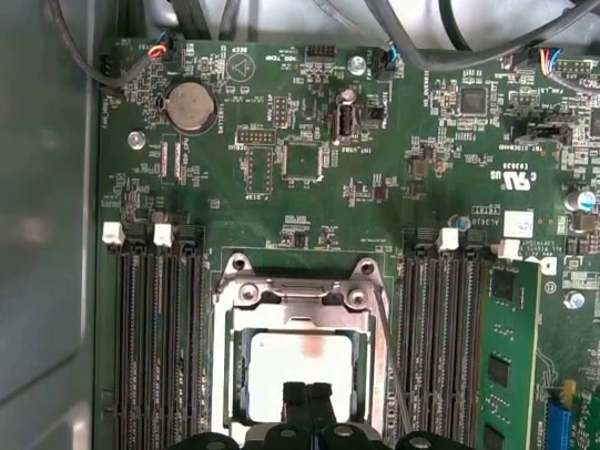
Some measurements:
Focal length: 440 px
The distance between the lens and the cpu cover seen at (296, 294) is 18.7 cm.
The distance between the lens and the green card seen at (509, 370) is 17.2 cm.
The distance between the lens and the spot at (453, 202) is 19.5 cm.
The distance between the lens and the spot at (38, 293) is 14.9 cm.
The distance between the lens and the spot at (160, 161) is 19.0 cm.
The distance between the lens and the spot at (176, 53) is 18.9 cm.
